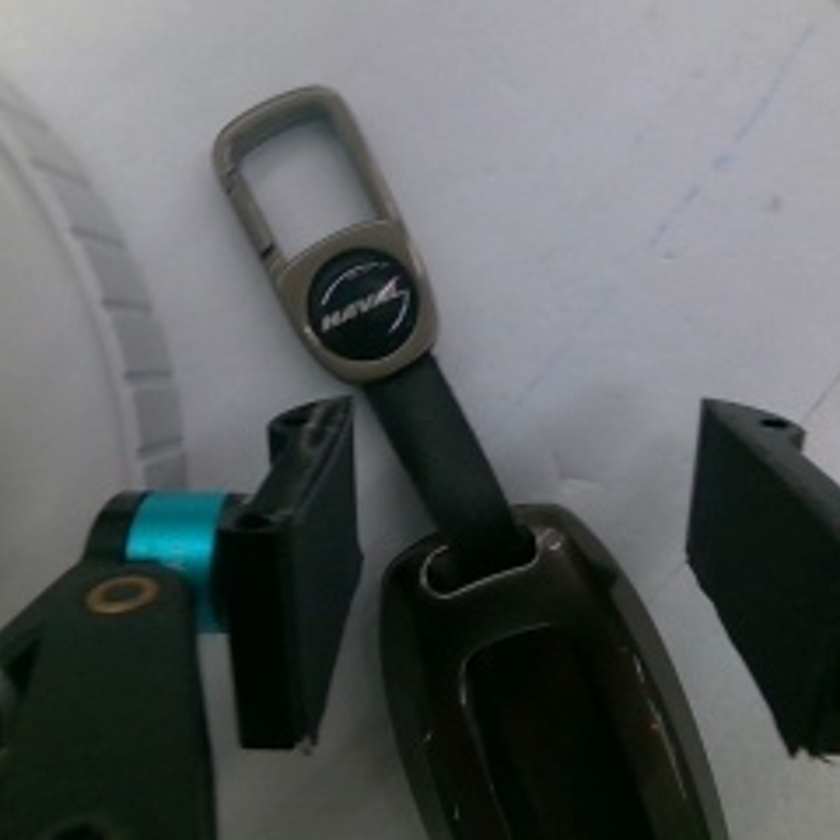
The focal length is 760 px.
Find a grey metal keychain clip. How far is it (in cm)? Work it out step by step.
Position in the image: (351, 285)
Opposite edges: (263, 103), (396, 369)
Size in pixels = √((396 − 263)² + (369 − 103)²) = 297 px
True size ≈ 4.2 cm
Distance from the camera = focal length × true size / size in pixels = 760 × 4.2 / 297 = 10.7 cm
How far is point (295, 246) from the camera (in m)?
0.113
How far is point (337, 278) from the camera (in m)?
0.105
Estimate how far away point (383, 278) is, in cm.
10.5
